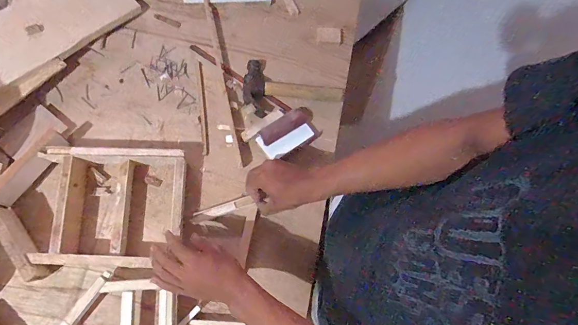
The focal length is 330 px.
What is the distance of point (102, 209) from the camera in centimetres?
64.2

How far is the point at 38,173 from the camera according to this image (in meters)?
0.622

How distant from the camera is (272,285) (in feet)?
2.058

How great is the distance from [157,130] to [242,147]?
18.8 cm

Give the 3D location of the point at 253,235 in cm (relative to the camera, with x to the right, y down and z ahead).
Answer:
(-7.3, 14.6, 65.3)

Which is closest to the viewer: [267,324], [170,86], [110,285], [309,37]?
[267,324]

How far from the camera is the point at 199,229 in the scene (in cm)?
63.7

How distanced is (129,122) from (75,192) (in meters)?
0.181

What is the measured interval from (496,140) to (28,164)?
0.809 meters

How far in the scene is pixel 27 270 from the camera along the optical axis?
0.524 m

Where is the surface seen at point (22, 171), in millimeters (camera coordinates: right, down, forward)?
(-526, 18, 604)

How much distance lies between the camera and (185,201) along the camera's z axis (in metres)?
0.653

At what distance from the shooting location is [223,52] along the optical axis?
758mm

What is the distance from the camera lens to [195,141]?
2.246ft

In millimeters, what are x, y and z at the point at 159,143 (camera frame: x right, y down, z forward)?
(-272, -40, 667)

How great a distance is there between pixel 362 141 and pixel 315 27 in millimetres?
314

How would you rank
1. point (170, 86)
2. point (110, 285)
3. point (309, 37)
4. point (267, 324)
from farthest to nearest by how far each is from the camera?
1. point (309, 37)
2. point (170, 86)
3. point (110, 285)
4. point (267, 324)

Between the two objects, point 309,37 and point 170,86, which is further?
point 309,37

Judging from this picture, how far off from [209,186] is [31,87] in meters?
0.418

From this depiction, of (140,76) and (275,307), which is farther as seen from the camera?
(140,76)

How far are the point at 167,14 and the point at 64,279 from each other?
61.3cm

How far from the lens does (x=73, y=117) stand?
663 millimetres

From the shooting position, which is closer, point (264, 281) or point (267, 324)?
point (267, 324)
